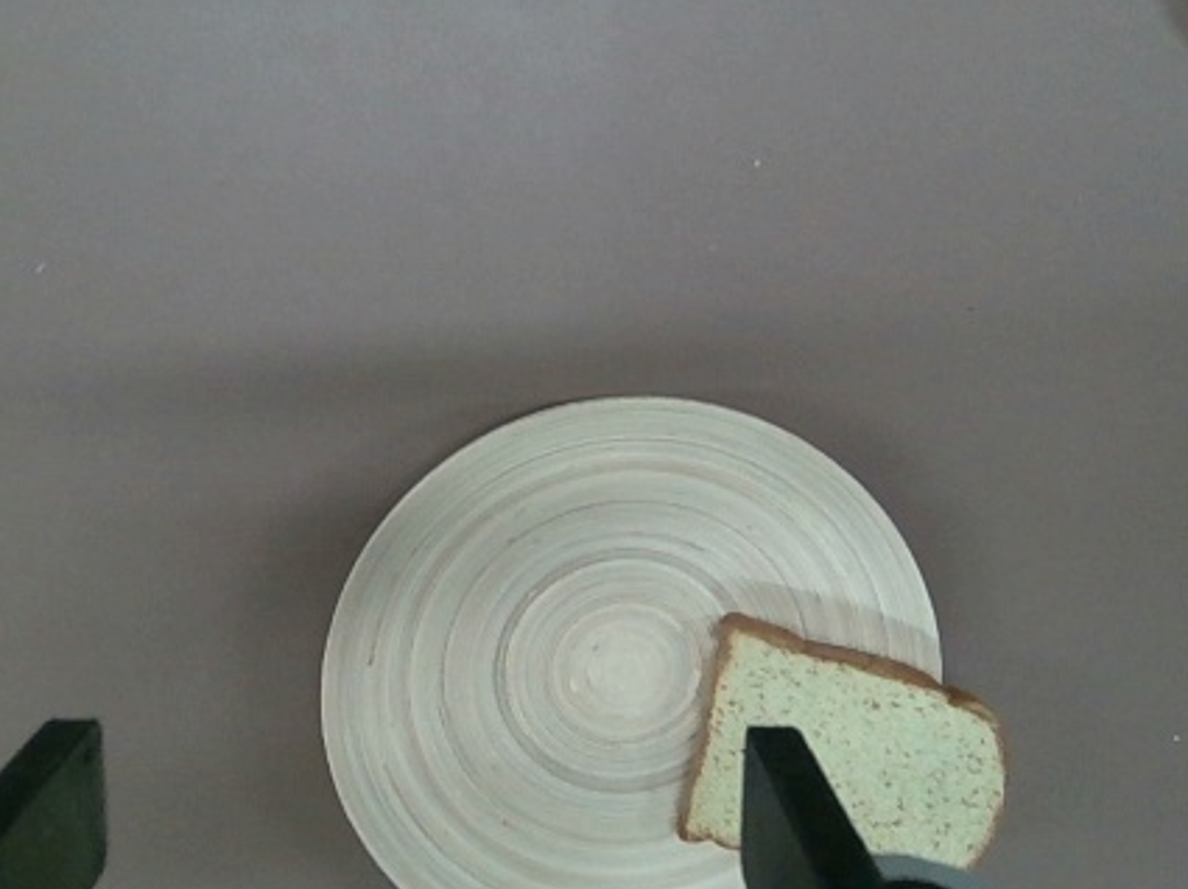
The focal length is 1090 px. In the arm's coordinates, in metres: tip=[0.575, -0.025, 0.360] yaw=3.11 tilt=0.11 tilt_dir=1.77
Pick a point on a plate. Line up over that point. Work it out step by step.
Plate: at (535, 602)
Where the gripper would land: (457, 317)
Error right in the image ≈ 0.034 m
Error up in the image ≈ -0.141 m
Image right, in the arm's axes = (cos(yaw), sin(yaw)) = (cos(3.11), sin(3.11)) = (-1.000, 0.032)
Image up, in the arm's axes = (-sin(yaw), cos(yaw)) = (-0.032, -1.000)
Move = error right · image right + error up · image up = 0.034 · (-1.000, 0.032) + (-0.141) · (-0.032, -1.000) = (-0.029, 0.142) m
Target = tip + move = (0.575, -0.025) + (-0.029, 0.142) = (0.546, 0.117) m
Distance to move = √((-0.029)² + 0.142²) = 0.145 m
Lined up already (within 0.02 m)? 0.145 ≥ 0.02, so no
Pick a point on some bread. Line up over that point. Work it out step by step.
Bread: at (909, 750)
Where the gripper would land: (457, 317)
Error right in the image ≈ 0.208 m
Error up in the image ≈ -0.202 m
Image right, in the arm's axes = (cos(yaw), sin(yaw)) = (cos(3.11), sin(3.11)) = (-1.000, 0.032)
Image up, in the arm's axes = (-sin(yaw), cos(yaw)) = (-0.032, -1.000)
Move = error right · image right + error up · image up = 0.208 · (-1.000, 0.032) + (-0.202) · (-0.032, -1.000) = (-0.202, 0.209) m
Target = tip + move = (0.575, -0.025) + (-0.202, 0.209) = (0.373, 0.184) m
Distance to move = √((-0.202)² + 0.209²) = 0.291 m
Lined up already (within 0.02 m)? 0.291 ≥ 0.02, so no
